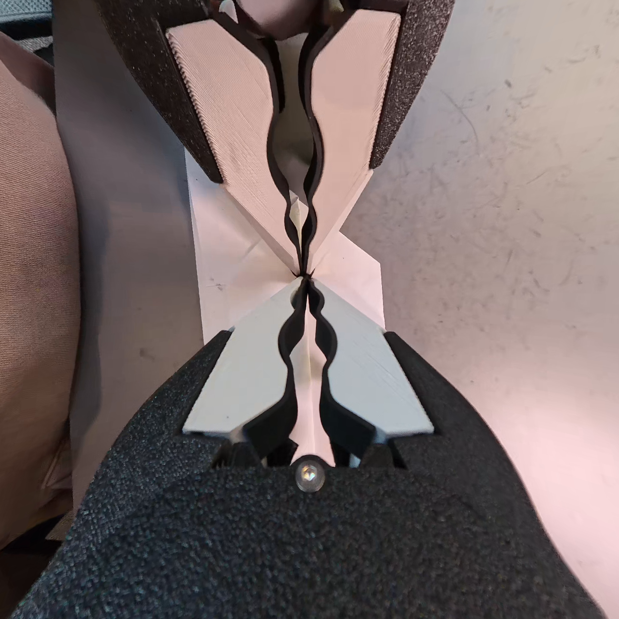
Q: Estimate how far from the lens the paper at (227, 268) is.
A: Roughly 0.156 metres
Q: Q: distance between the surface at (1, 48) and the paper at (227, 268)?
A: Roughly 0.212 metres
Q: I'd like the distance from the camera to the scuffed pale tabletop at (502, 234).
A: Roughly 0.148 metres
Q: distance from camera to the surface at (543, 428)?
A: Roughly 0.151 metres
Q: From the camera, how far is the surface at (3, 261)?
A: Roughly 0.127 metres
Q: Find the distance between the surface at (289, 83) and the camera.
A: Roughly 0.149 metres
